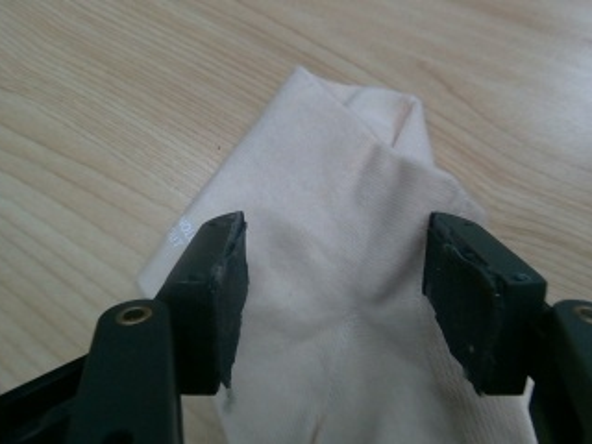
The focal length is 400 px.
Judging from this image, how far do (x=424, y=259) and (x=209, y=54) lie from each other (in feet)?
0.405

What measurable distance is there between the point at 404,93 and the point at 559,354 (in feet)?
0.371

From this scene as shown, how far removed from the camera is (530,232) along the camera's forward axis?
0.406ft

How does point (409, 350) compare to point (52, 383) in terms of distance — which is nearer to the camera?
point (52, 383)

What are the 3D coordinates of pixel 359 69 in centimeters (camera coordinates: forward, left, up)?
(15.7, -2.5, 6.0)

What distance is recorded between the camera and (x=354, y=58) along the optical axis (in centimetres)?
16.0

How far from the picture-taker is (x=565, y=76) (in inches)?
5.85

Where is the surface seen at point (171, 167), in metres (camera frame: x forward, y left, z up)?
(0.143, 0.044, 0.019)

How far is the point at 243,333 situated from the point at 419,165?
0.066m

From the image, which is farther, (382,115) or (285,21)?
(285,21)

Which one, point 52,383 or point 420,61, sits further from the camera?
point 420,61

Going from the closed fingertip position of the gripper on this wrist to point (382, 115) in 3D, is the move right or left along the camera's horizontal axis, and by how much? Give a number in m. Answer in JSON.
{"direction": "right", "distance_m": 0.018}

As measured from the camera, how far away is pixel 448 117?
5.69 inches

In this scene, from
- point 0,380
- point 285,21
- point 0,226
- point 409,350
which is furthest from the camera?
point 285,21

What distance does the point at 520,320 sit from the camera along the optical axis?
0.224 ft

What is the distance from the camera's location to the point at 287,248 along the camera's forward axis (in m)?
0.105

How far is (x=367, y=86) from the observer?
153 mm

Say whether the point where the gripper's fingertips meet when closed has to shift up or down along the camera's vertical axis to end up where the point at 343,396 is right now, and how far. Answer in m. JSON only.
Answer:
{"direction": "down", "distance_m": 0.032}

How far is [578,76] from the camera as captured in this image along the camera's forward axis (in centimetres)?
14.8

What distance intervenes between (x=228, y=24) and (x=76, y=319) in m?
0.130

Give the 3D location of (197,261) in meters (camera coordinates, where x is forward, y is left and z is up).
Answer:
(0.077, 0.019, -0.008)

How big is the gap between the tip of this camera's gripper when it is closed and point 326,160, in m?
0.026

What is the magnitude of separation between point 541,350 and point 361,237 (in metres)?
0.048

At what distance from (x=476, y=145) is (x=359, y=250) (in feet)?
0.223

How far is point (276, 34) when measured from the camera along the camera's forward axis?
0.168 metres

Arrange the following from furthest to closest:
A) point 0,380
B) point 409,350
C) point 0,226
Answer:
point 0,226, point 0,380, point 409,350

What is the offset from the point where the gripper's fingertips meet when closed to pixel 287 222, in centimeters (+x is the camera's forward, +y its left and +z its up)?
(-0.3, 1.3, 0.6)
